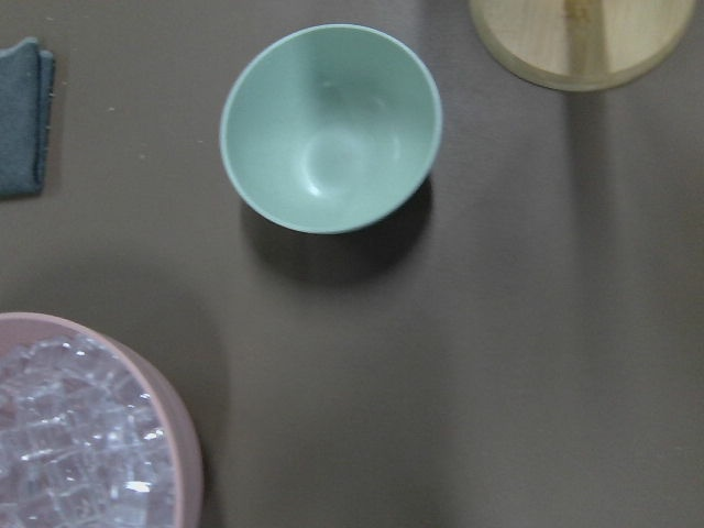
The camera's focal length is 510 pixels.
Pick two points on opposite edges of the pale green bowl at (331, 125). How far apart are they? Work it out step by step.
Physical span: about 13.5 cm
Opposite edges: (220, 128), (440, 128)
Span in pixels = 440 - 220 = 220 px
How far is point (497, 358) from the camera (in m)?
0.325
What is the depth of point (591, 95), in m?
0.347
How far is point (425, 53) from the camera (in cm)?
36.9
